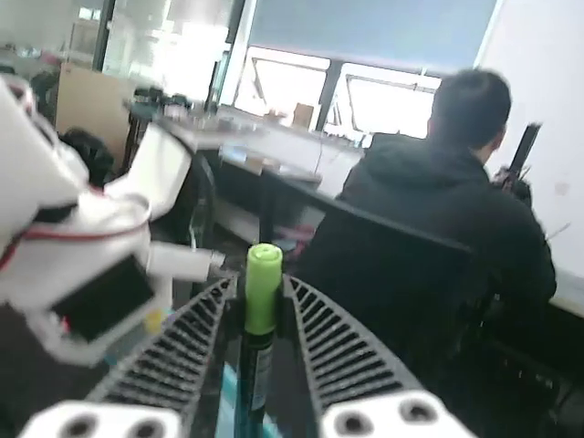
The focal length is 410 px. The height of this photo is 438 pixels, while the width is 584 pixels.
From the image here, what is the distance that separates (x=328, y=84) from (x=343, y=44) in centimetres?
22.0

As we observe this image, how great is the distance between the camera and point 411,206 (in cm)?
79.3

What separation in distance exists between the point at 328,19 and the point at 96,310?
8.055 ft

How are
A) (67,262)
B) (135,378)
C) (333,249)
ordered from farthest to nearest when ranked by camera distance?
(333,249) → (67,262) → (135,378)

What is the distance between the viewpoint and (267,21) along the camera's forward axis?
2.558 m

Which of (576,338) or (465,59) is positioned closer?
(576,338)

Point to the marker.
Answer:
[263, 283]

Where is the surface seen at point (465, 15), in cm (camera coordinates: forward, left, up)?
(190.1, -82.0, 90.8)

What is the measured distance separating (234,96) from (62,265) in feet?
8.914

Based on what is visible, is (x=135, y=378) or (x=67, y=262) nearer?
(x=135, y=378)

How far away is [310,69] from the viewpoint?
2.397 m

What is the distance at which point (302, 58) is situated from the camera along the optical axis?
7.946 feet

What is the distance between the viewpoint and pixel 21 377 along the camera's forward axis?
368 millimetres

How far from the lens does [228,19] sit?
2577mm

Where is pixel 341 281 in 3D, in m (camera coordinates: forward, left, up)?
(0.773, -0.103, -0.126)

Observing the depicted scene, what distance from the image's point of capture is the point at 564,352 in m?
1.216

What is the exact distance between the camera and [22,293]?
0.130 m

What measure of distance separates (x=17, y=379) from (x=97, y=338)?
0.299 metres
